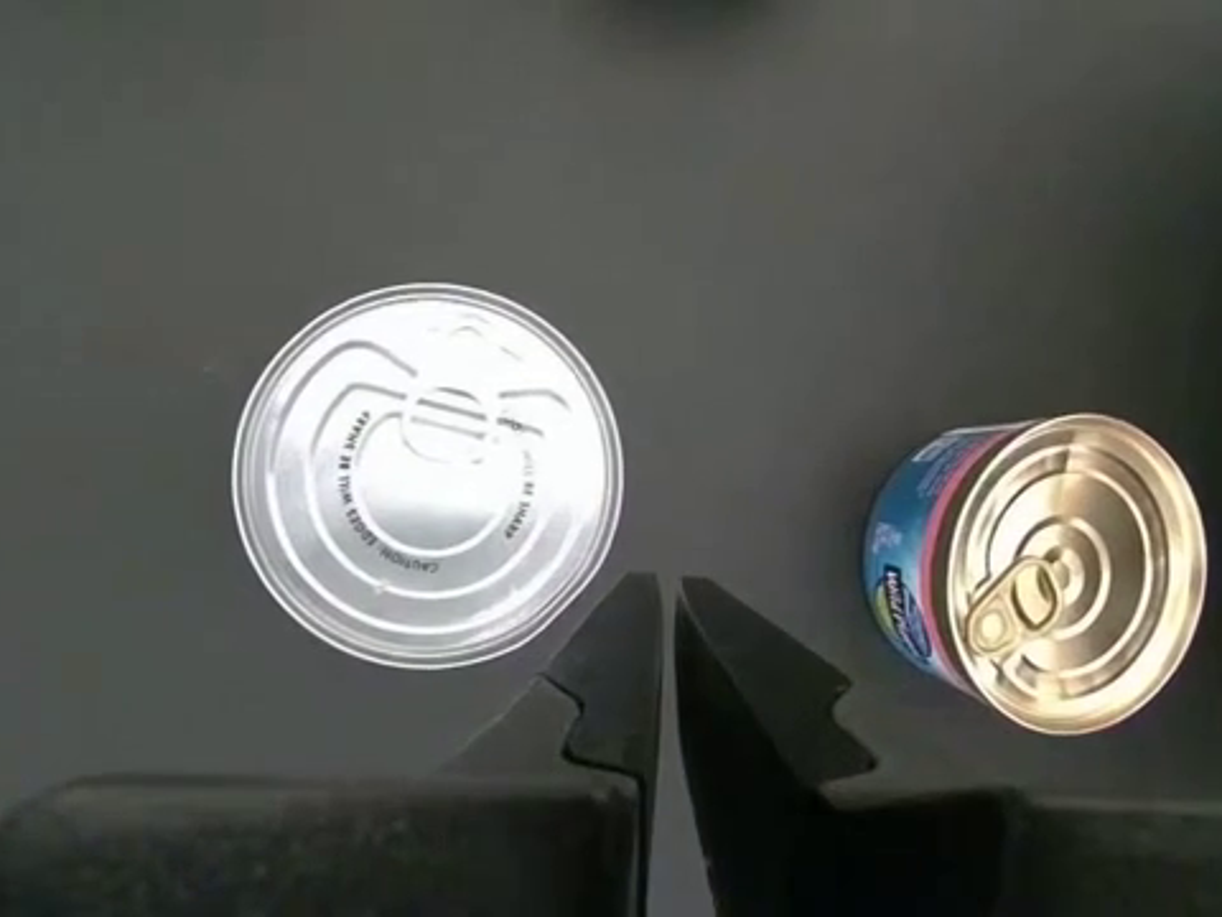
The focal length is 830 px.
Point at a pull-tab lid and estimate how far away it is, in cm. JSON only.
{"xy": [428, 467], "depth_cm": 18.3}
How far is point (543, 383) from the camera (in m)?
0.188
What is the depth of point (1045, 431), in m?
0.213
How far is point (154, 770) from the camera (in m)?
0.200
